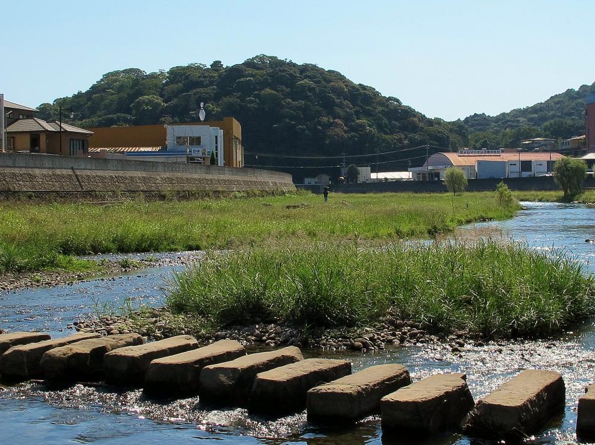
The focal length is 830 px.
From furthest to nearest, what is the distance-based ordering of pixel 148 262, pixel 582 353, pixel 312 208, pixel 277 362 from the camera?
1. pixel 312 208
2. pixel 148 262
3. pixel 582 353
4. pixel 277 362

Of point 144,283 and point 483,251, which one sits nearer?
point 483,251

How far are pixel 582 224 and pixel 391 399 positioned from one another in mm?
39849

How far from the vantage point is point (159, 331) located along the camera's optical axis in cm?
1249

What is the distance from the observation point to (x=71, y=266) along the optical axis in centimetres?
2234

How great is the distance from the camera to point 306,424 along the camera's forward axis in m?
8.15

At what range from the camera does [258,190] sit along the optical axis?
76703 millimetres

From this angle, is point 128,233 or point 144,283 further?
point 128,233

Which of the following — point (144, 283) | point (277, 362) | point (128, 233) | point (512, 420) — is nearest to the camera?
point (512, 420)

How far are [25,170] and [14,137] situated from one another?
28.3m

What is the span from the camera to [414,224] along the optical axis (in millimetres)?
35916

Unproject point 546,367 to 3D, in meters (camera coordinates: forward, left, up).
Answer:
(10.37, -3.09, -1.79)

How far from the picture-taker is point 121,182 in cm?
5304

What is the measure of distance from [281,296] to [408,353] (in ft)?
8.23

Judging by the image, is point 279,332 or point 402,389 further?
point 279,332

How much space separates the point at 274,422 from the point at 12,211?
2795 cm

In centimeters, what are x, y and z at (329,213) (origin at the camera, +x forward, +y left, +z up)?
(4157, -159, 45)

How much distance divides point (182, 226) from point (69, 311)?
17252mm

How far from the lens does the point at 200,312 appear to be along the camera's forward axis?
13241 mm

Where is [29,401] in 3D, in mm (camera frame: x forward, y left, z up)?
(9088, 2893, -1933)

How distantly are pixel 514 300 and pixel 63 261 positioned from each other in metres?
13.6

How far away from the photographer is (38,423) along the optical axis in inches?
325

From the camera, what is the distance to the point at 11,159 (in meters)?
45.0
